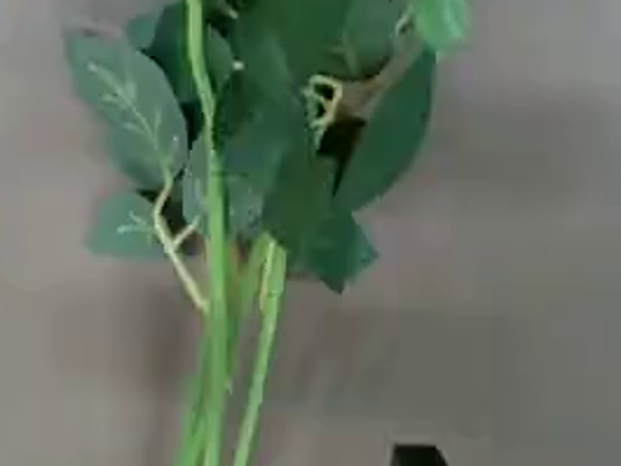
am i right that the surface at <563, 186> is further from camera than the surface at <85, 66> yes
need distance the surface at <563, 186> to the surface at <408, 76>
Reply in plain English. Best guess: 8.3 centimeters.
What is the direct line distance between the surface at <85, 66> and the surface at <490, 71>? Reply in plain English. Best guess: 13.9 centimeters.
